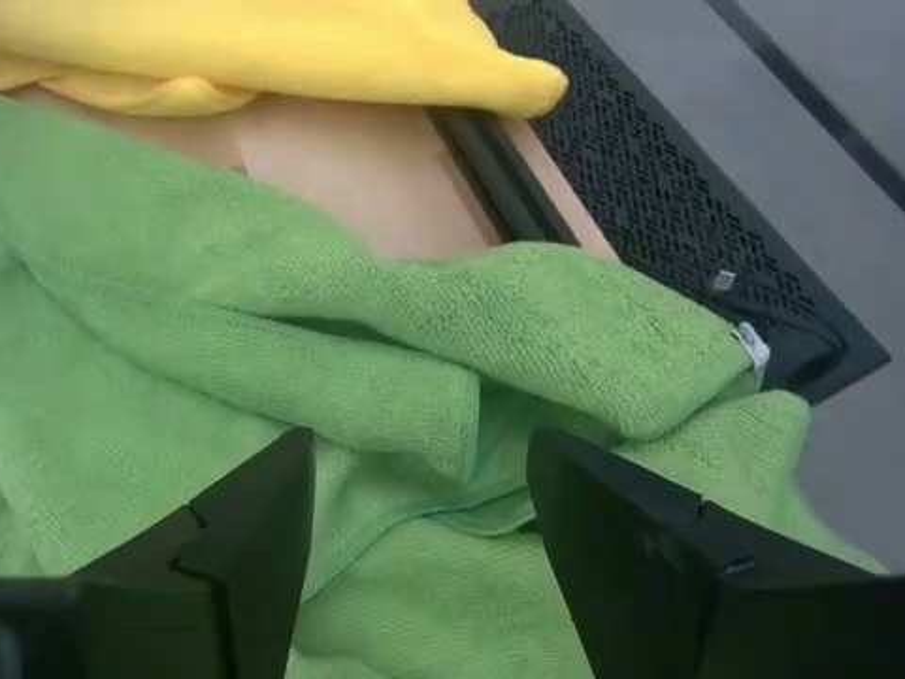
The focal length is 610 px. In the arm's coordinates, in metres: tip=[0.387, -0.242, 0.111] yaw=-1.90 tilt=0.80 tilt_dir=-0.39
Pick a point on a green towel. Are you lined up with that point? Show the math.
Green towel: pixel (170, 319)
Going straight down, the gripper lands at: (376, 530)
Offset right in the picture ≈ -0.076 m
Offset up in the picture ≈ 0.071 m
Picture right, in the arm's axes = (cos(yaw), sin(yaw)) = (cos(-1.90), sin(-1.90)) = (-0.323, -0.946)
Picture up, in the arm's axes = (-sin(yaw), cos(yaw)) = (0.946, -0.323)
Move = offset right × picture right + offset up × picture up = -0.076 × (-0.323, -0.946) + 0.071 × (0.946, -0.323) = (0.092, 0.049) m
Goal = tip + move = (0.387, -0.242) + (0.092, 0.049) = (0.479, -0.193) m
Distance to move = √(0.092² + 0.049²) = 0.104 m
Lined up (within 0.02 m)? 0.104 ≥ 0.02, so no
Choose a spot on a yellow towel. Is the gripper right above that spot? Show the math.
Yellow towel: pixel (146, 57)
Going straight down, the gripper lands at: (376, 530)
Offset right in the picture ≈ -0.108 m
Offset up in the picture ≈ 0.210 m
Picture right, in the arm's axes = (cos(yaw), sin(yaw)) = (cos(-1.90), sin(-1.90)) = (-0.323, -0.946)
Picture up, in the arm's axes = (-sin(yaw), cos(yaw)) = (0.946, -0.323)
Move = offset right × picture right + offset up × picture up = -0.108 × (-0.323, -0.946) + 0.210 × (0.946, -0.323) = (0.234, 0.034) m
Goal = tip + move = (0.387, -0.242) + (0.234, 0.034) = (0.621, -0.208) m
Distance to move = √(0.234² + 0.034²) = 0.236 m
Lined up (within 0.02 m)? 0.236 ≥ 0.02, so no
